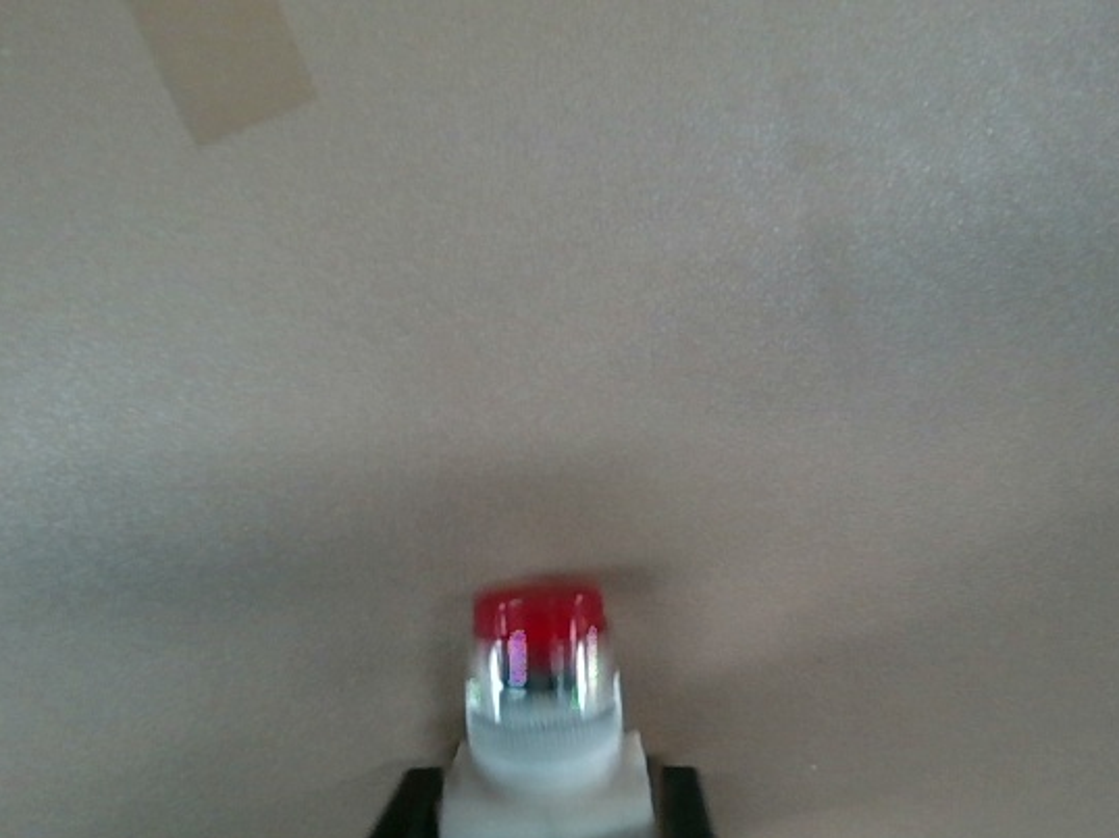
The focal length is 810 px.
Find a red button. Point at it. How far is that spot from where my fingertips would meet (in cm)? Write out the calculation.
Where the fingertips would meet: pixel (552, 812), depth ≈ 16.4 cm
Red button: pixel (539, 710), depth ≈ 13.9 cm
Ahead = object depth - fingertip depth = 13.9 - 16.4 = -2.5 cm
Right of the fingertips ≈ -0.1 cm
Down from the fingertips ≈ -2.7 cm
Total distance = sqrt(ahead^2 + right^2 + down^2) = sqrt((-2.5)^2 + (-0.1)^2 + (-2.7)^2) = 3.7 cm
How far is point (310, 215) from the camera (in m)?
0.142
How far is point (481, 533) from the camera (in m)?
0.153
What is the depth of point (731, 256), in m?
0.146
